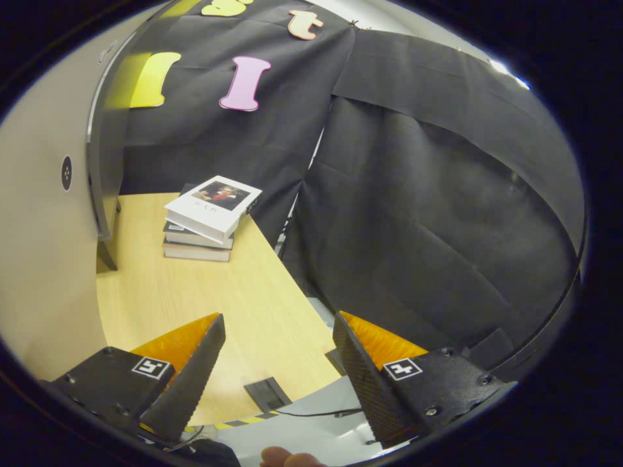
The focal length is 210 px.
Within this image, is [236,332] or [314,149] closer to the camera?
[236,332]

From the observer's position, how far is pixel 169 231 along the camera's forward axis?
0.40m

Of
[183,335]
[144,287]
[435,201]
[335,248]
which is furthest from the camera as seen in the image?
[335,248]

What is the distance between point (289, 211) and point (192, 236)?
73.6 cm

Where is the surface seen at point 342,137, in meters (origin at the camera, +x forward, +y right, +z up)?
(0.877, 0.156, 0.489)

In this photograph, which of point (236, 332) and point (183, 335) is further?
point (236, 332)

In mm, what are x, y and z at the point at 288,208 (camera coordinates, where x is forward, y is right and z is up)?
(1117, -117, 152)

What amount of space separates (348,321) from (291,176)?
3.059ft

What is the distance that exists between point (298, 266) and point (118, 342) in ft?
3.87

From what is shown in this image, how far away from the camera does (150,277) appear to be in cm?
34.8

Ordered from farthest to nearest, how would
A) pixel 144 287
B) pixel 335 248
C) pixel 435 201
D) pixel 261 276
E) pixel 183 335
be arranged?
1. pixel 335 248
2. pixel 435 201
3. pixel 261 276
4. pixel 144 287
5. pixel 183 335

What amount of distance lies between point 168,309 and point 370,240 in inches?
33.75

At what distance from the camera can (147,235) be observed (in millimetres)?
425

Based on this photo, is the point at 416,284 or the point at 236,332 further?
the point at 416,284

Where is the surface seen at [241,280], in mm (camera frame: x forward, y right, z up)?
(448, -155, -118)

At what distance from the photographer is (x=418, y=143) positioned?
696 millimetres

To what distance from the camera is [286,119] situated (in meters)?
0.76

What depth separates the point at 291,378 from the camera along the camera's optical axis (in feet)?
0.95

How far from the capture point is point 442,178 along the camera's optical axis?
68.9cm

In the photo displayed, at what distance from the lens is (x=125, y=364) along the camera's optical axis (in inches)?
1.71

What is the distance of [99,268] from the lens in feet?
0.95

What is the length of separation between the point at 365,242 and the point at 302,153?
54.5cm

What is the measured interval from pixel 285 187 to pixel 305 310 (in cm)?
73.0
